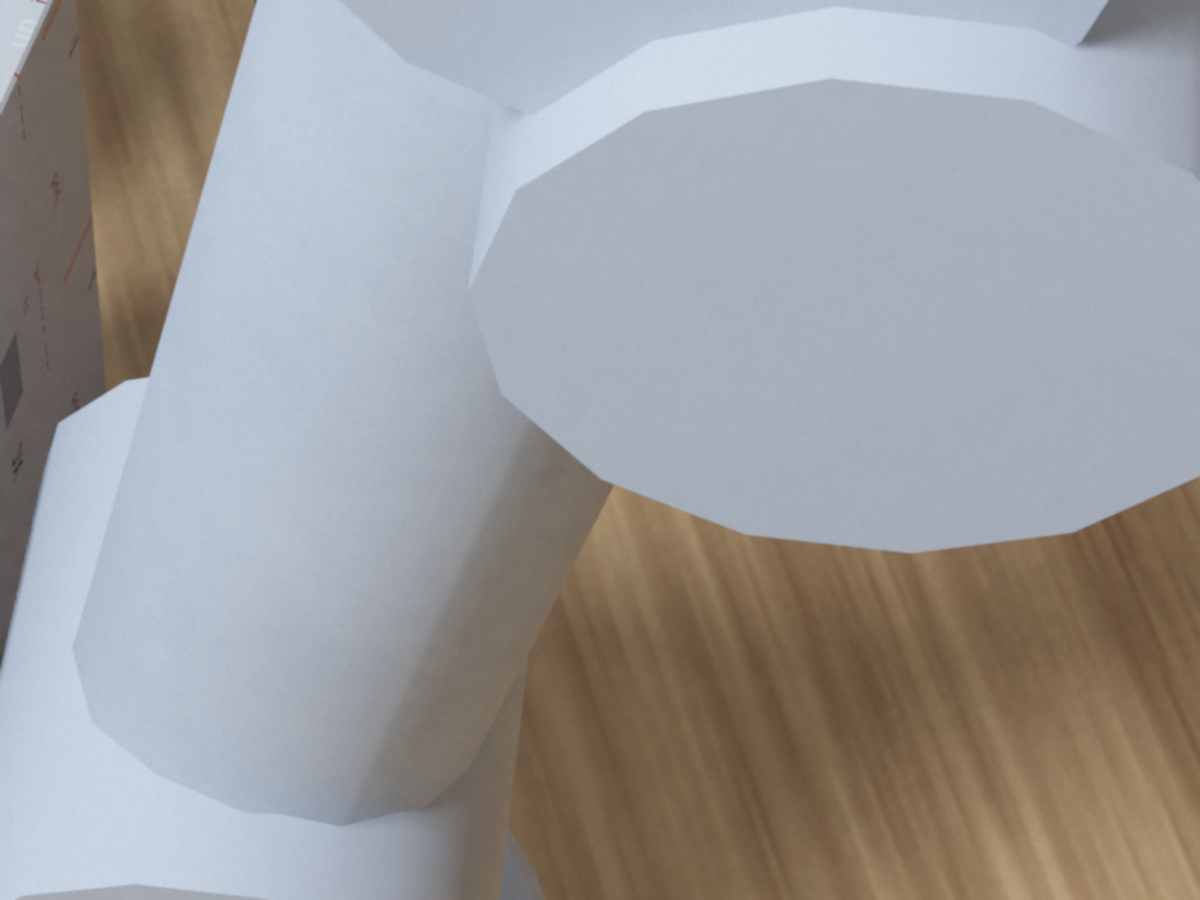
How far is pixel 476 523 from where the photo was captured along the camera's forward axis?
1.873ft

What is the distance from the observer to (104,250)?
0.96 metres

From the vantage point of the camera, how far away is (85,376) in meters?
0.86

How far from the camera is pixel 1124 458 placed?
19.07 inches

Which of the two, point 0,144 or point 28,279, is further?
point 28,279

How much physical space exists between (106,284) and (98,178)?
35 mm

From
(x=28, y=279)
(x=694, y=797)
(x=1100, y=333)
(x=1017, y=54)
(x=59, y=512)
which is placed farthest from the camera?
(x=694, y=797)

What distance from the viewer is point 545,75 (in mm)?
445

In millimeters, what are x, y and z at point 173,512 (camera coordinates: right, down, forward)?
(-72, 10, 604)

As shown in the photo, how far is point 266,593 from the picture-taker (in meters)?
0.60

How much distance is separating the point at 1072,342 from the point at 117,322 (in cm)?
52.2

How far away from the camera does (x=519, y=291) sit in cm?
46.5

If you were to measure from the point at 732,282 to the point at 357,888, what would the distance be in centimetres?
23.4

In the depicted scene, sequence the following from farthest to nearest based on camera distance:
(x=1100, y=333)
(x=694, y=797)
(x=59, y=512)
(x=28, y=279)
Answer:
(x=694, y=797) > (x=28, y=279) > (x=59, y=512) > (x=1100, y=333)

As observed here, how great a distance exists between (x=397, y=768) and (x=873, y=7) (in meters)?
0.26

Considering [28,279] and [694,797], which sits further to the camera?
[694,797]

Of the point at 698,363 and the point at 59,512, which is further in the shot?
the point at 59,512

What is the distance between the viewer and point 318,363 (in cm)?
54.2

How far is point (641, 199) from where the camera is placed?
44.6 centimetres

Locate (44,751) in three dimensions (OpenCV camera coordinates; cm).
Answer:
(-10.5, 5.7, 67.7)

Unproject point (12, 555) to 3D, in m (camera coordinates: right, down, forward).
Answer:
(-0.136, 0.024, 0.830)

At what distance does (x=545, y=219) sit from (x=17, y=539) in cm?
40.3

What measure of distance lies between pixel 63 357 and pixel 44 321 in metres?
0.03
